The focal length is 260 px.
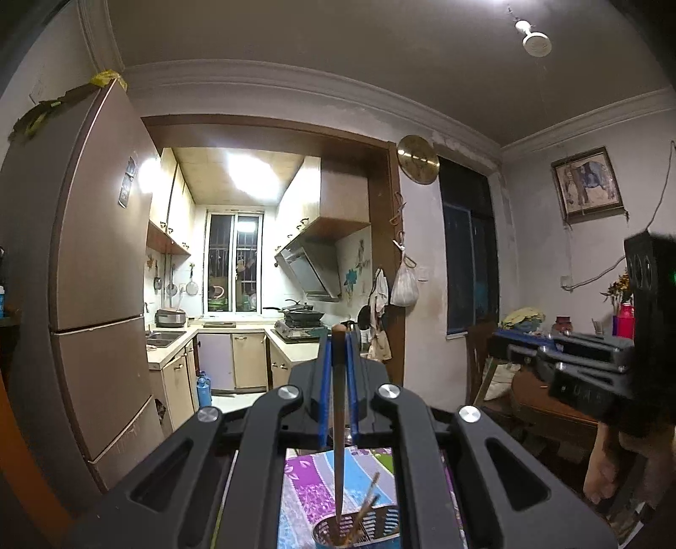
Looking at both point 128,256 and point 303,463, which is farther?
point 128,256

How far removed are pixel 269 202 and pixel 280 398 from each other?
3.301 meters

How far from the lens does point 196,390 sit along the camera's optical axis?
6.625 ft

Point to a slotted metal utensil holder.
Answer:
(368, 530)

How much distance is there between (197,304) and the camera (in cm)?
288.1

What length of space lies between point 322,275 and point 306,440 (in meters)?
2.119

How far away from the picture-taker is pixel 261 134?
1.248 meters

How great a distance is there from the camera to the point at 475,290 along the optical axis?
1.827 m

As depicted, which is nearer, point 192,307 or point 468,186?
point 468,186

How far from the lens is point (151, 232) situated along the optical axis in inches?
63.39

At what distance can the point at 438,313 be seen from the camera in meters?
1.525

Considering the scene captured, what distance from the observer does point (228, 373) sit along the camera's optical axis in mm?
2576

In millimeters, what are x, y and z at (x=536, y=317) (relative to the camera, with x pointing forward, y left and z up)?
(1606, -1570, -300)

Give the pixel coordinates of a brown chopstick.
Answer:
[338,422]

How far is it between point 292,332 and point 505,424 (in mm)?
1717

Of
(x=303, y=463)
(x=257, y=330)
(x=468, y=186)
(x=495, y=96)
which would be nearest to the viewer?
(x=303, y=463)

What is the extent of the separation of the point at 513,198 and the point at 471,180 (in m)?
0.493

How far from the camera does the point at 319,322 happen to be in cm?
215.4

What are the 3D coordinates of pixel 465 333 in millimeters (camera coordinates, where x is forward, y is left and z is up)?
(1626, -884, -371)
